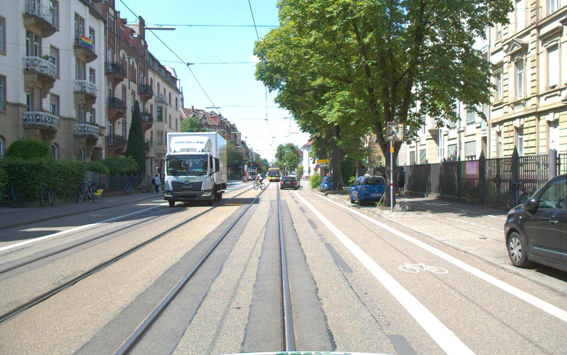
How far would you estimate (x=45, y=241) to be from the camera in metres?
11.2

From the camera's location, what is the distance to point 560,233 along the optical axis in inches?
277

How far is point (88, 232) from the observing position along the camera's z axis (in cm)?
1282

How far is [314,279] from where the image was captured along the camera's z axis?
6.77 metres

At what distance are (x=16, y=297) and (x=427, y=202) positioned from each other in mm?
19980

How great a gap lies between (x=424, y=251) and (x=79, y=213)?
15524 mm

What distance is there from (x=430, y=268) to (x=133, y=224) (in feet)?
32.3

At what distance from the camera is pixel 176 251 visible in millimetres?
9406

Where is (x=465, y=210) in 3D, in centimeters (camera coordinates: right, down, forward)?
(678, 130, 1823)

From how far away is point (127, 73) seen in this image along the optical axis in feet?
178

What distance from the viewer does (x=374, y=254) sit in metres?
9.16

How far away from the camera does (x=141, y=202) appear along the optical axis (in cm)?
2678

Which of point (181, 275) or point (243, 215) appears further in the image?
point (243, 215)

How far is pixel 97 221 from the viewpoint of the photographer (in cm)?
1622

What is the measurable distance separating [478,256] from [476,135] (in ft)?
93.5

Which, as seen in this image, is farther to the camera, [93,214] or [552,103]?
[552,103]

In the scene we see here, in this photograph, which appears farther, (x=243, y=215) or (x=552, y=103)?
(x=552, y=103)

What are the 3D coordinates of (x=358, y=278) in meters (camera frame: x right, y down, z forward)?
(1.03, 1.45, 7.02)

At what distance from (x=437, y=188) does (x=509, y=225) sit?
19060 mm

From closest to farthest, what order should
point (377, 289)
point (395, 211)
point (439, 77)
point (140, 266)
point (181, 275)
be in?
point (377, 289) → point (181, 275) → point (140, 266) → point (439, 77) → point (395, 211)

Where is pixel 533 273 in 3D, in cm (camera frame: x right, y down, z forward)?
(396, 152, 770)

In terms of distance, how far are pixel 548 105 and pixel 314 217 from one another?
1703cm

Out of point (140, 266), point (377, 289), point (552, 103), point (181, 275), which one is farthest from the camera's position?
point (552, 103)
